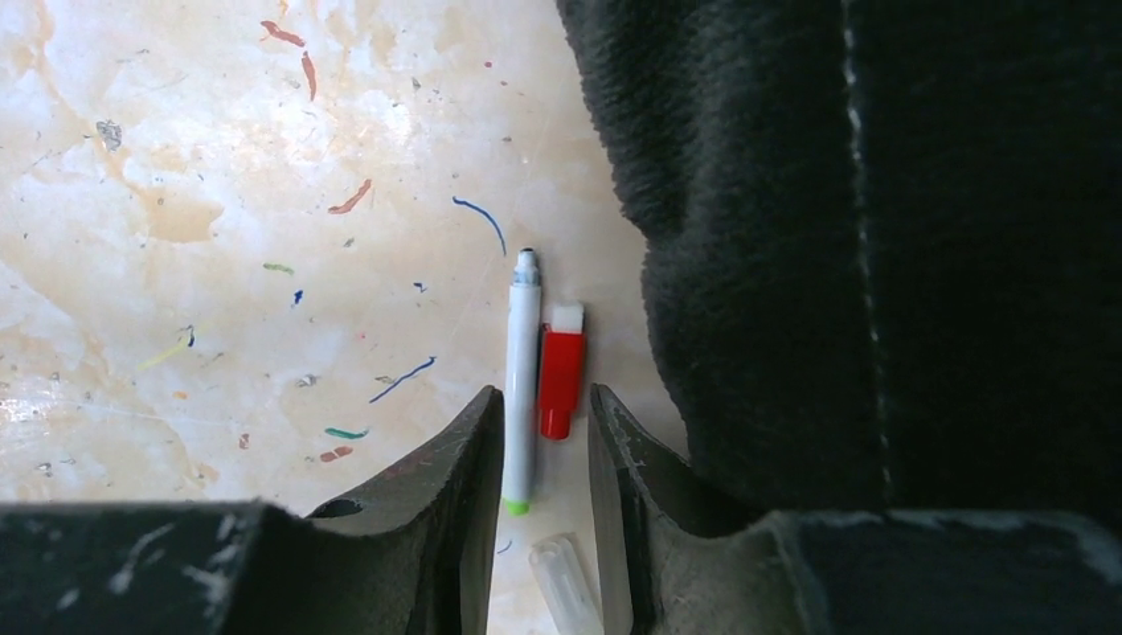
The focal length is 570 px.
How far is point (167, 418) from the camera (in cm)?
17.1
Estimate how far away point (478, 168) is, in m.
0.164
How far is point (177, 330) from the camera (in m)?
0.166
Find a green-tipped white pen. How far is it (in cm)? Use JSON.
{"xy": [523, 384], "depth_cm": 17.2}
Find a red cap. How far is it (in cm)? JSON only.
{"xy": [561, 375], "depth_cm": 16.6}
